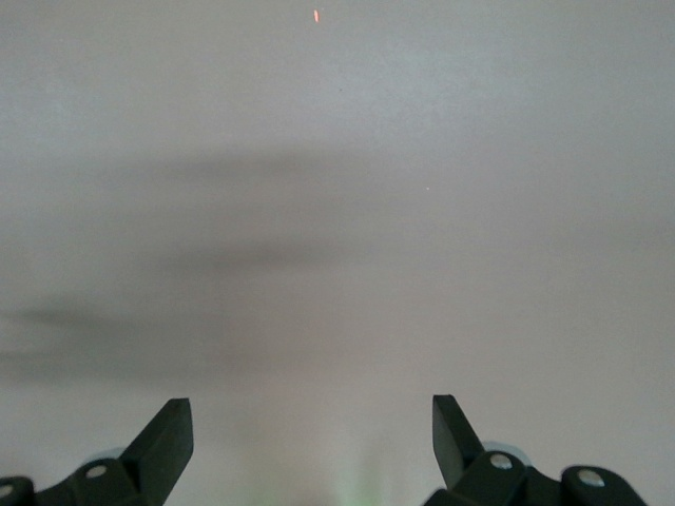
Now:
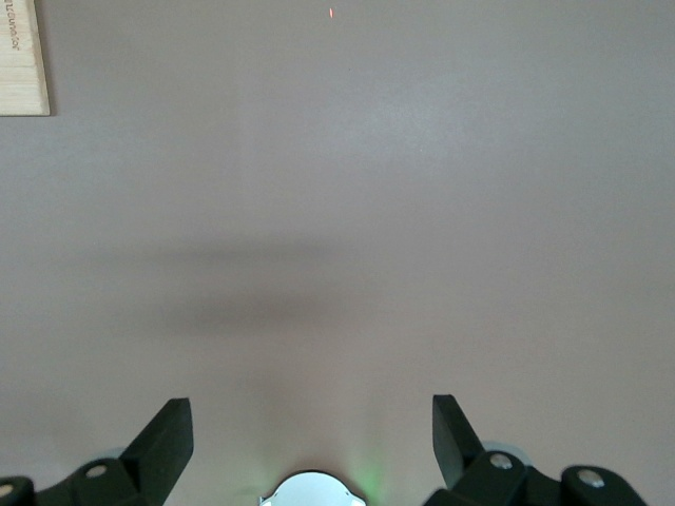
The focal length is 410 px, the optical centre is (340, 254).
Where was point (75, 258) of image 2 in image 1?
[17, 314]
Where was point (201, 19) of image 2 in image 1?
[146, 25]
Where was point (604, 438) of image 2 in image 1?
hidden
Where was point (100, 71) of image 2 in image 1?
[21, 92]
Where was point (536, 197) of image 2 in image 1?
[560, 244]
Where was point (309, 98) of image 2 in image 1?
[288, 127]
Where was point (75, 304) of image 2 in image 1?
[23, 363]
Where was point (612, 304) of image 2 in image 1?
[637, 358]
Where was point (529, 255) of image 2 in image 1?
[548, 308]
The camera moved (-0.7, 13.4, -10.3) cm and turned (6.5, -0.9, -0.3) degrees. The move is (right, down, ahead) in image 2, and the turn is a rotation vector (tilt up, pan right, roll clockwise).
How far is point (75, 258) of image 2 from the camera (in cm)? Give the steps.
In image 1: (17, 314)
Lens distortion: small
Corrected for the turn = (17, 314) rotated by (-6.5, 0.9, 0.3) degrees = (20, 360)
Disparity in y = 360 - 258 = 102 px
Pixels from centre = 360 - 254 = 106 px
Depth = (focal length × move down - pixels from centre × move ahead) / disparity = (410 × 13.4 - 106 × (-10.3)) / 102 = (5494 - (-1091.8)) / 102 = 6585.8 / 102 = 64.6 cm
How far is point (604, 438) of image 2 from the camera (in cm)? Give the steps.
In image 1: hidden, so can't triangulate
Depth by eye ≈ 69.5 cm
